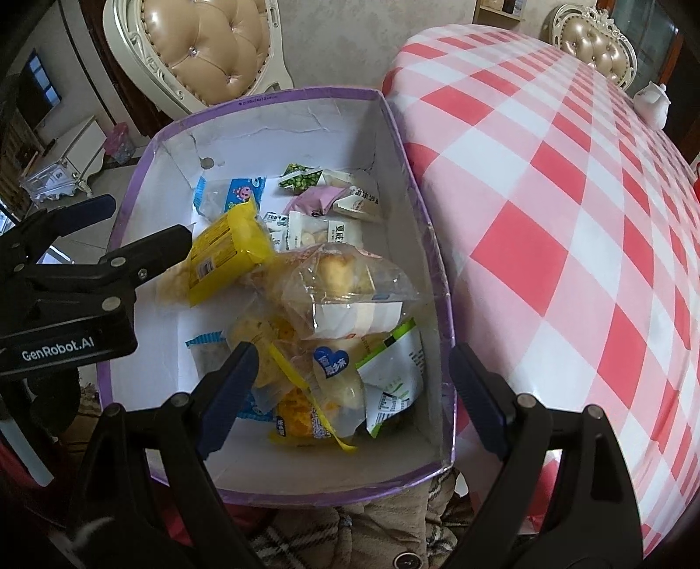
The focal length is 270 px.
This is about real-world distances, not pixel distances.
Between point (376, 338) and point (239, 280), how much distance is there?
0.446ft

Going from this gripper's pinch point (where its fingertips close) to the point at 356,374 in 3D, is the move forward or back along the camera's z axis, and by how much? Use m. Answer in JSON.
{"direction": "forward", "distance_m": 0.026}

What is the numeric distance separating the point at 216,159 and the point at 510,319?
315 mm

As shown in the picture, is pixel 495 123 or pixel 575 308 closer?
pixel 575 308

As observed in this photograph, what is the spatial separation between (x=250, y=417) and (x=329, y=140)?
0.279 metres

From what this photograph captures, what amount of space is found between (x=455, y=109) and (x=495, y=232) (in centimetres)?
12.8

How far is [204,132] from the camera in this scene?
0.222 m

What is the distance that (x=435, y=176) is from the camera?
15.6 cm

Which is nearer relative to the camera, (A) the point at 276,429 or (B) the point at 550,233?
(B) the point at 550,233

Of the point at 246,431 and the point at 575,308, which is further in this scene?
the point at 246,431

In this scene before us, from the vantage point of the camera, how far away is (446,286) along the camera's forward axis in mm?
141

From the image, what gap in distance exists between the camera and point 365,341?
0.525 feet

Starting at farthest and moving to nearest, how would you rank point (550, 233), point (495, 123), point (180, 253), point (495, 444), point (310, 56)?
point (310, 56)
point (495, 123)
point (550, 233)
point (180, 253)
point (495, 444)

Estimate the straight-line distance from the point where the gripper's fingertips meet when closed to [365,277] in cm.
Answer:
3.9

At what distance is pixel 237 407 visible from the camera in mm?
85

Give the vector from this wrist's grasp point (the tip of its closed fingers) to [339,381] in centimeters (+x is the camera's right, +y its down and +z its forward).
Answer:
(-1.0, 2.9, 2.5)

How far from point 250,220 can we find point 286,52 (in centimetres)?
110.0

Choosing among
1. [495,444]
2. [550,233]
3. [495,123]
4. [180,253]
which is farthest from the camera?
[495,123]

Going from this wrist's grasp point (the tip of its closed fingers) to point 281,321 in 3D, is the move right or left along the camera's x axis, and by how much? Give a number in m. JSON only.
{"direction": "left", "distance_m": 0.059}

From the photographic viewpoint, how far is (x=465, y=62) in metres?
0.246

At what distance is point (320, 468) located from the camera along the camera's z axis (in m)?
0.141

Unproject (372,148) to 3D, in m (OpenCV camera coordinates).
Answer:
(0.018, -0.134, 0.268)

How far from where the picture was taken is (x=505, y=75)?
9.53 inches

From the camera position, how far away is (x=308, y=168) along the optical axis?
10.36 inches

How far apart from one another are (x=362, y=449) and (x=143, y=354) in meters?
0.196

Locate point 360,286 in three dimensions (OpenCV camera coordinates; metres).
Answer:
(0.003, 0.007, 0.146)

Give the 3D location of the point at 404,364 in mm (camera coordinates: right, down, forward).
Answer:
(30, 56, 156)
